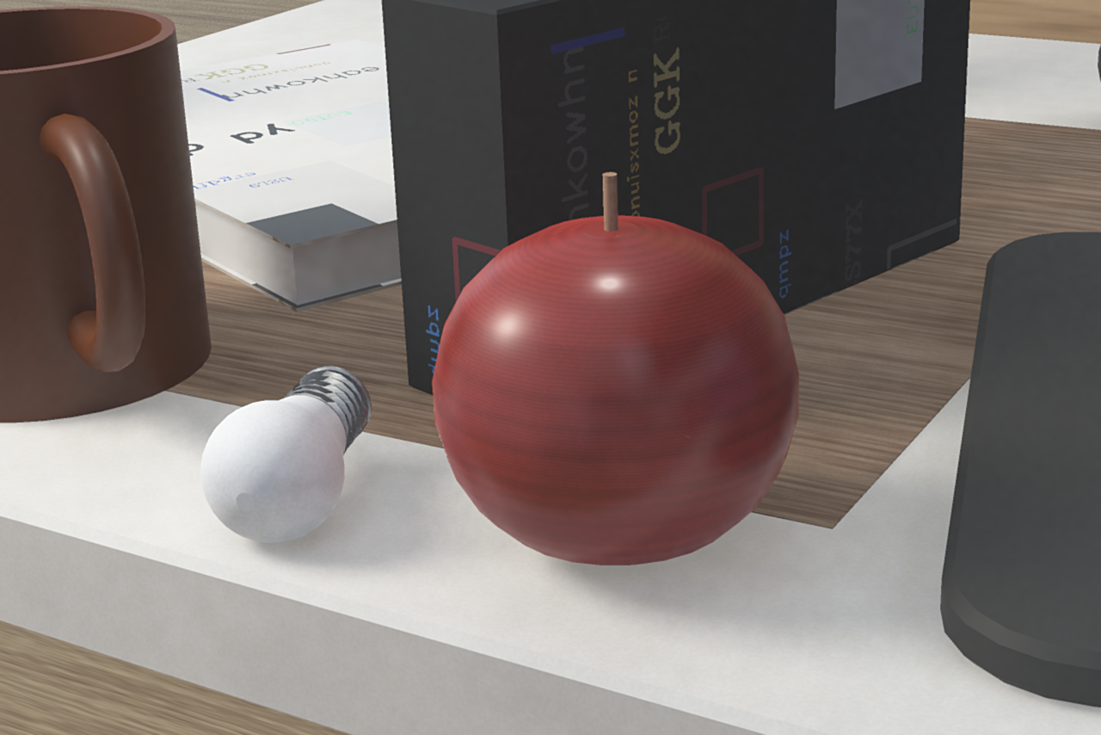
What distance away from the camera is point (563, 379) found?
31.6 cm

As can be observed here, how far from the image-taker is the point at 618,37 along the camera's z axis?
40.1cm

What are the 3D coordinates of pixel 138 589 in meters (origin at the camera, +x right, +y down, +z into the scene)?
(-0.081, 0.043, 0.369)

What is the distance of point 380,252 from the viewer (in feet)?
1.628

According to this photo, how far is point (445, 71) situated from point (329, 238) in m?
0.102

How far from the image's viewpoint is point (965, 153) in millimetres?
598

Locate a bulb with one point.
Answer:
(285, 457)

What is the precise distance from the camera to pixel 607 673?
31.5 cm

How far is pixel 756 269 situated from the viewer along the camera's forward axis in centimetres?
45.5

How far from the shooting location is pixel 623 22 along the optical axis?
1.317 ft

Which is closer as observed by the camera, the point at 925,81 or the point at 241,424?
the point at 241,424

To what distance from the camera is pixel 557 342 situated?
1.040 ft

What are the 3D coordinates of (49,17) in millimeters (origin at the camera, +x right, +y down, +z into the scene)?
(-123, -86, 461)

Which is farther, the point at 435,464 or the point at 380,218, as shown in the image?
the point at 380,218

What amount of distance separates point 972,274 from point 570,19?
0.507 ft

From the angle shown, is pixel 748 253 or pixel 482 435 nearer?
pixel 482 435

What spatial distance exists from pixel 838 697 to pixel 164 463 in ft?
0.537

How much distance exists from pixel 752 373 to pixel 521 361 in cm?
4.0
